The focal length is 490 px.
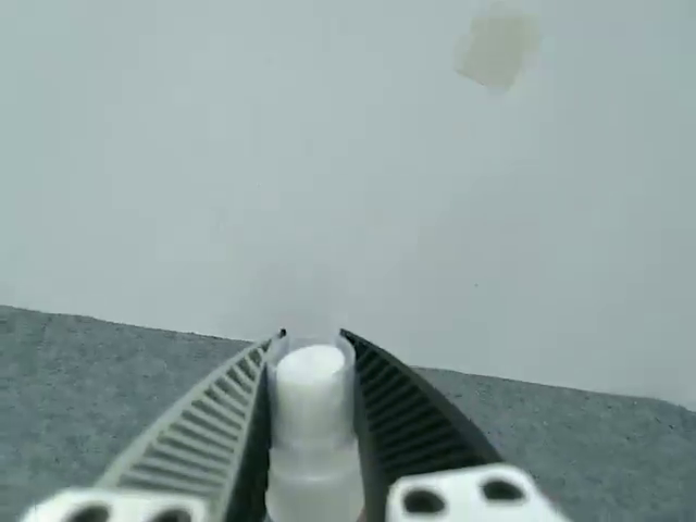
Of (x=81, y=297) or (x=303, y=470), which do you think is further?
(x=81, y=297)

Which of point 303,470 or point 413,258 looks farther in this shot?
point 413,258

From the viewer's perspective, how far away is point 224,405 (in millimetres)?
98

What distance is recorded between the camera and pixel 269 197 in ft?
1.481

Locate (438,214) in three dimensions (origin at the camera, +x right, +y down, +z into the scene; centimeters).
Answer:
(8.9, -4.9, 46.8)

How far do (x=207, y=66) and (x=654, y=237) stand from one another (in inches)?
17.47

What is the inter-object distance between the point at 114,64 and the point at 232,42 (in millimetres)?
94

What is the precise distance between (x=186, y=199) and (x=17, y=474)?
0.811 feet

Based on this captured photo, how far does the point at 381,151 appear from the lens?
0.433 meters

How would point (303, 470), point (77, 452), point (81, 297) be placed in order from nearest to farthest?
point (303, 470)
point (77, 452)
point (81, 297)

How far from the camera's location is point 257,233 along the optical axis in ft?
1.549

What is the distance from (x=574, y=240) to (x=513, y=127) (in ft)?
0.461

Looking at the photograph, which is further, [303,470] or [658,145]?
[658,145]

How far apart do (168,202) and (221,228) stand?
0.052 meters

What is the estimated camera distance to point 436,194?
1.498 feet

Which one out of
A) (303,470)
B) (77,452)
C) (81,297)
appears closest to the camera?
(303,470)

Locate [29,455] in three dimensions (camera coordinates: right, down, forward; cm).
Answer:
(-22.7, 13.5, 35.1)

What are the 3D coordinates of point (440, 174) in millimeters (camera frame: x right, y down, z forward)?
(86, -83, 446)

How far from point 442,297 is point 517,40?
25.3cm

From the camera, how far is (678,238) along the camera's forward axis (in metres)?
0.483

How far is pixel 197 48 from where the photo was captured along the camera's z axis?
15.01 inches

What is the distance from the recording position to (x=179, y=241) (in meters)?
0.474

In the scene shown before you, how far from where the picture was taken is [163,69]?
389 mm
